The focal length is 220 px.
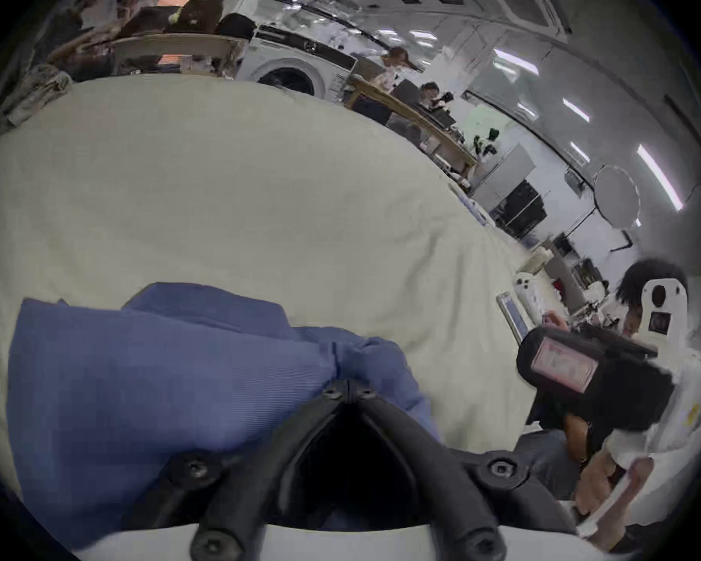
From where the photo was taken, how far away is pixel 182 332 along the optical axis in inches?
3.58

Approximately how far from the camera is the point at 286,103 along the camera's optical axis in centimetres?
42.8

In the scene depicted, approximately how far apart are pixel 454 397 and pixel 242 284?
0.196m

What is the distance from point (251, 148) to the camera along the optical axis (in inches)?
8.80

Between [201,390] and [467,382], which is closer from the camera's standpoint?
[201,390]

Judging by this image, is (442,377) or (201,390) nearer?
(201,390)

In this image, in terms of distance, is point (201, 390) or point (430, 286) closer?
point (201, 390)

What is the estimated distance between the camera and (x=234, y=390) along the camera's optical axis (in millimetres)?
90

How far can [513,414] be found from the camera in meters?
0.200

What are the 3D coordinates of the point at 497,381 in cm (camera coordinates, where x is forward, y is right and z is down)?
(21.4, 18.0, 12.2)

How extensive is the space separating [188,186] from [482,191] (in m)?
4.867

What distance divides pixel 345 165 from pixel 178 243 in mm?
276

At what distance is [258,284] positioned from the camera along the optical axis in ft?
0.442

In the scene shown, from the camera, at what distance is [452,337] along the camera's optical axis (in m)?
0.209

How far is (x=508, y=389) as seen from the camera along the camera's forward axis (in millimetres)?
219

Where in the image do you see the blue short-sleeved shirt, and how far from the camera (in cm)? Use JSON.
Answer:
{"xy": [166, 385], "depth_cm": 7.4}

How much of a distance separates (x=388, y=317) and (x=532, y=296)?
0.427 m

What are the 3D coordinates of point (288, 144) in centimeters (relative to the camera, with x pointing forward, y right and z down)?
(27.2, -8.9, -19.6)
